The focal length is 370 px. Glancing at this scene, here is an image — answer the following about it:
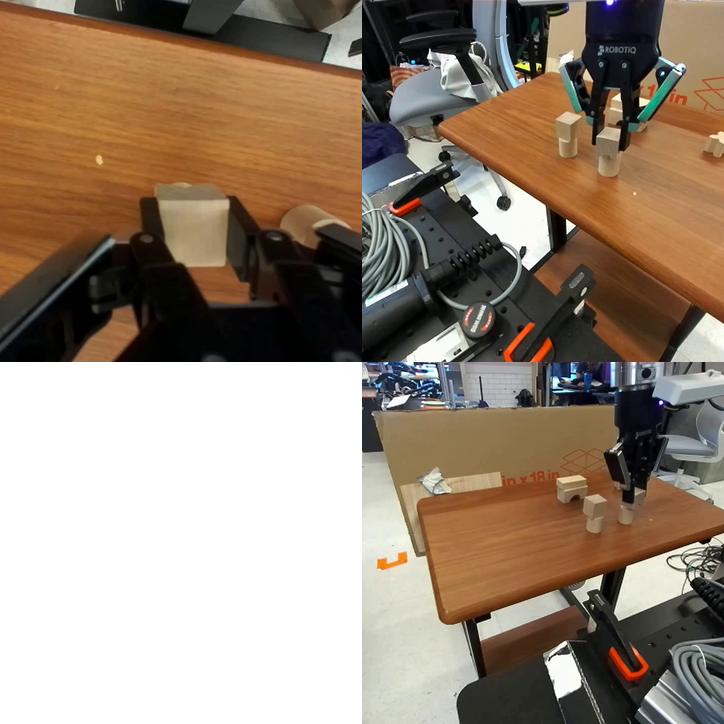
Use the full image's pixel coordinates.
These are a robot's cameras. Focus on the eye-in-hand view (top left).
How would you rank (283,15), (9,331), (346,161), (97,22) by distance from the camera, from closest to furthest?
(9,331)
(97,22)
(346,161)
(283,15)

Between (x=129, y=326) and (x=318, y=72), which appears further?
(x=129, y=326)

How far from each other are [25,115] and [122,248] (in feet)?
0.412

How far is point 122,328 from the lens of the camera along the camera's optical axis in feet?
0.794

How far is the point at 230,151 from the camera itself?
22.5 centimetres

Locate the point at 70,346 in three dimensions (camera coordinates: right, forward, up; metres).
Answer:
(-0.032, 0.104, -0.048)

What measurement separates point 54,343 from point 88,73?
0.516ft

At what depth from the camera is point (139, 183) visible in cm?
22.5

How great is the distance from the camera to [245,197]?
23.1cm

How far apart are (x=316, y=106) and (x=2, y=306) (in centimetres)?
19.6

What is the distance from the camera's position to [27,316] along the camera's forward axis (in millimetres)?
86

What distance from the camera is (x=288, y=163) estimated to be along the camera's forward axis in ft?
0.751

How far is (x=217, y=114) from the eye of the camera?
0.723ft

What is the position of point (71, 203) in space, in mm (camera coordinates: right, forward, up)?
(-68, 224, -14)

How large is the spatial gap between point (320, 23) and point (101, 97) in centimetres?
82.5

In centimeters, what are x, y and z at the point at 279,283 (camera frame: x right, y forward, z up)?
(2.6, 10.2, -2.7)

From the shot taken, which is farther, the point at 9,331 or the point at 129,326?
the point at 129,326

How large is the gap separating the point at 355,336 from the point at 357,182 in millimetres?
171

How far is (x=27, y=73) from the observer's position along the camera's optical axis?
0.682ft

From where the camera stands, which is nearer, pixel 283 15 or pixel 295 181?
pixel 295 181

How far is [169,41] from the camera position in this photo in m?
0.211

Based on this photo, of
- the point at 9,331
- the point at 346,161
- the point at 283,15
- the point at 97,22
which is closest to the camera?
the point at 9,331

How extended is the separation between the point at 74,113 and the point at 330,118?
0.148m
